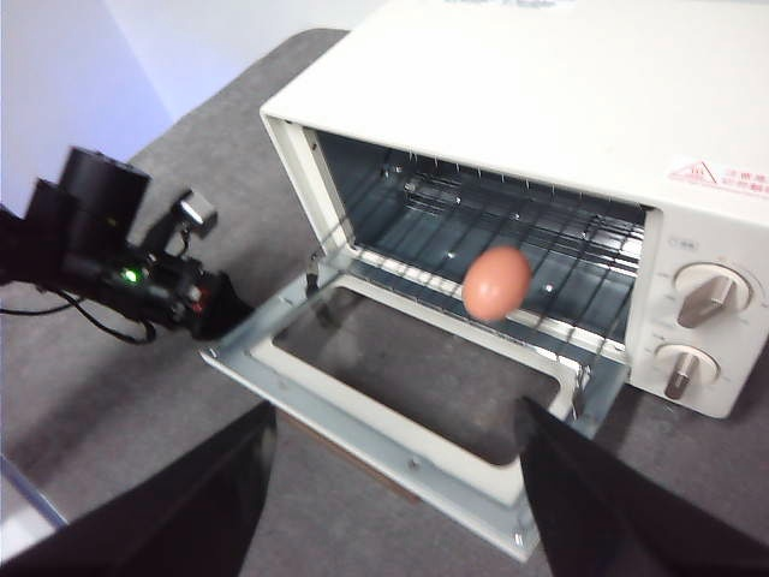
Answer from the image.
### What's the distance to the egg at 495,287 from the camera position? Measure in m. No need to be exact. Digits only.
0.37

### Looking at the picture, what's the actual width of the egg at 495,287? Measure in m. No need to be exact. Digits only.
0.05

